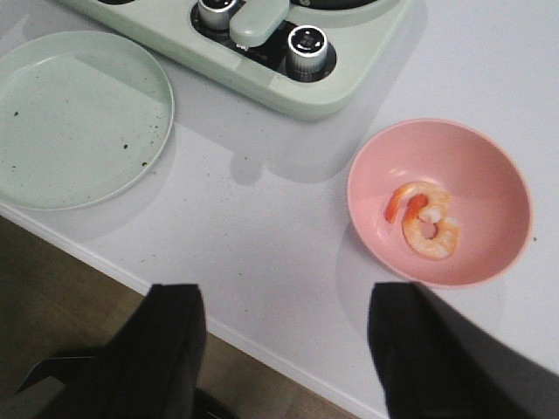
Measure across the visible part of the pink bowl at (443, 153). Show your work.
Real span ≈ 12.8 cm
Opposite edges: (439, 120), (439, 285)
Span in the image = 285 − 120 = 165 px
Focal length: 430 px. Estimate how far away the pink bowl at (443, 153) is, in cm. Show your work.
Distance from the camera = focal length × real span ÷ span in the image = 430 × 12.8 ÷ 165 = 33.4 cm
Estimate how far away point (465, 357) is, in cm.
7.8
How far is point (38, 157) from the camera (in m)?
0.381
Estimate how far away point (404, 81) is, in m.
0.428
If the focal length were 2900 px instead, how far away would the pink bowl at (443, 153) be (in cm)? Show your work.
Distance from the camera = focal length × real span ÷ span in the image = 2900 × 12.8 ÷ 165 = 225.0 cm
